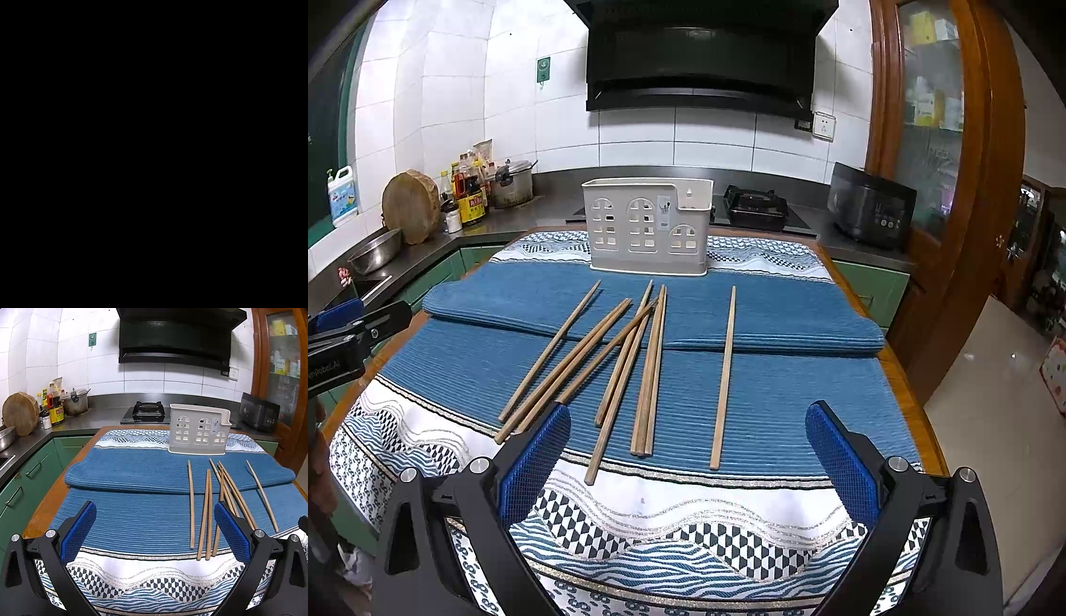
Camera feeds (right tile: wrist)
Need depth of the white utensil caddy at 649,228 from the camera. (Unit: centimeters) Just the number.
40.7
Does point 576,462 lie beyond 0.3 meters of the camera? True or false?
False.
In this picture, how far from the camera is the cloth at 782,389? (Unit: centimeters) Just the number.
27.4
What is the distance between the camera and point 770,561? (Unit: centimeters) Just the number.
14.1
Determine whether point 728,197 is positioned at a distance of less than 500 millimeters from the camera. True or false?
False.
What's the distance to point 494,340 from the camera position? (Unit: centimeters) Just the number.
31.6
